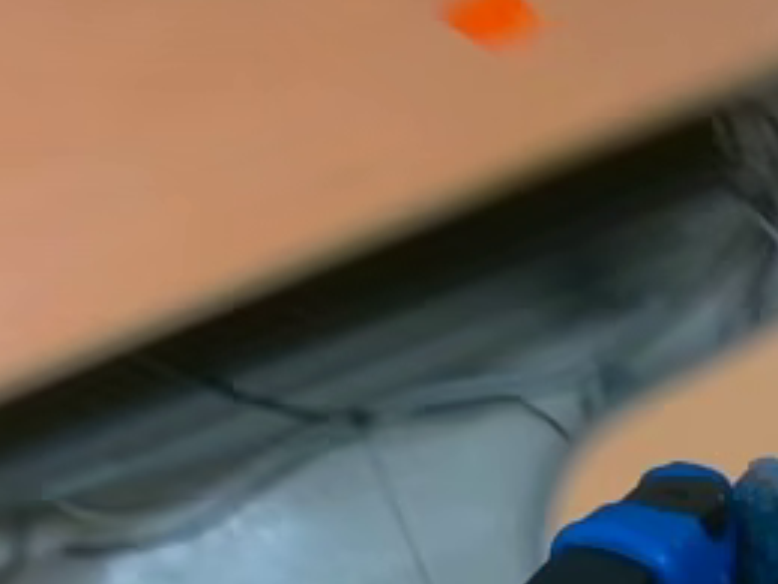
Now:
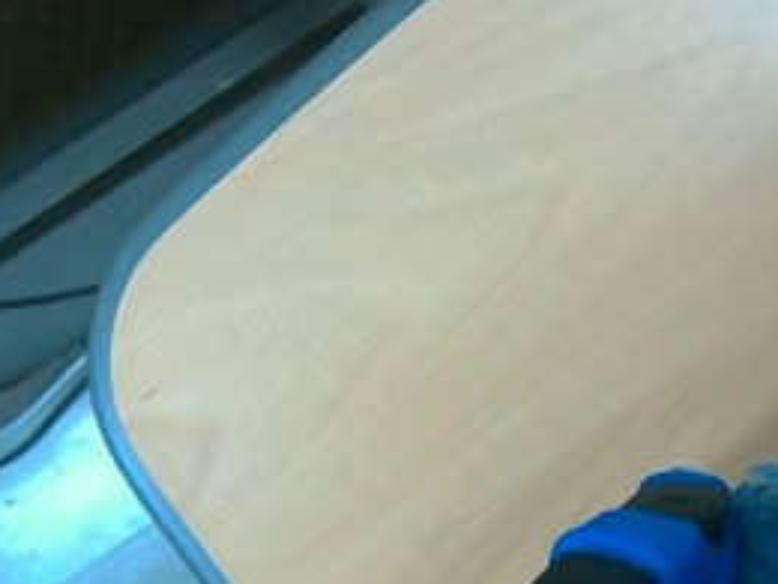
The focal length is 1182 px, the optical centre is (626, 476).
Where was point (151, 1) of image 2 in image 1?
[549, 205]
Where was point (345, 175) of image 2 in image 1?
out of view
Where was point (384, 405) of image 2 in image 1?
out of view
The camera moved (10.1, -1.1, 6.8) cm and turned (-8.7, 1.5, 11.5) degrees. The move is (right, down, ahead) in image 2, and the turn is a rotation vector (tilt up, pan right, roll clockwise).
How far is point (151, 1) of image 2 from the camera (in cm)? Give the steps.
Match in image 1: (549, 205)
Lens distortion: small
Corrected for the turn = (549, 205) rotated by (8.7, -1.5, -11.5) degrees = (440, 33)
Disparity in x = 440 - 151 = 289 px
Pixels from centre = 440 - 626 = -186 px
Depth = (focal length × move right - pixels from centre × move ahead) / disparity = (1182 × 10.1 - (-186) × 6.8) / 289 = (11938.2 - (-1264.8)) / 289 = 13203 / 289 = 45.7 cm
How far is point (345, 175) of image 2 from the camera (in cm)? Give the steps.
Match in image 1: out of view, so can't triangulate
Estimated depth ≈ 30.5 cm
